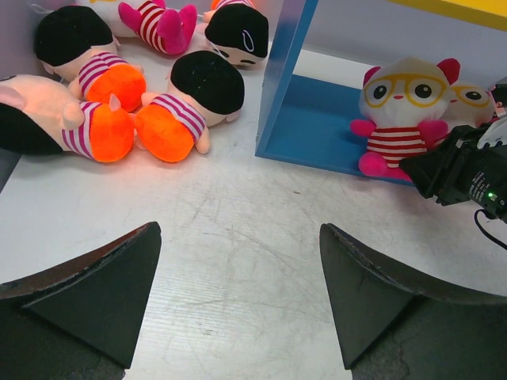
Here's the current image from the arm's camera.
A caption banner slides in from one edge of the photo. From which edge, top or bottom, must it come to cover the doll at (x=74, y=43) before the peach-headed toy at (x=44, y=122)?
top
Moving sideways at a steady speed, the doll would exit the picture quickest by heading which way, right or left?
left
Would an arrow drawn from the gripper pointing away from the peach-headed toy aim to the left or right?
right
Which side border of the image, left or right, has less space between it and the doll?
left
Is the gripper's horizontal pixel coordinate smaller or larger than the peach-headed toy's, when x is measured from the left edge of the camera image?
larger
